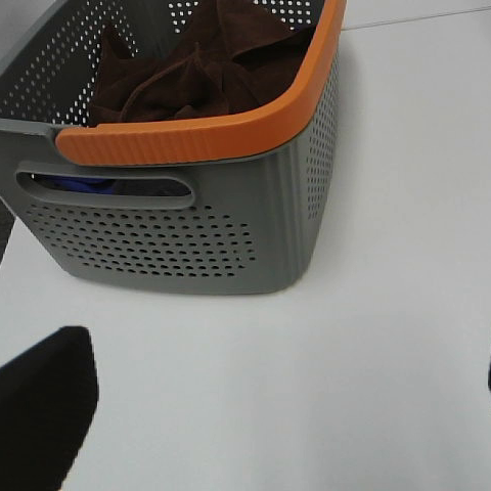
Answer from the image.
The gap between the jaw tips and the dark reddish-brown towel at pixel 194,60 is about 37 centimeters.
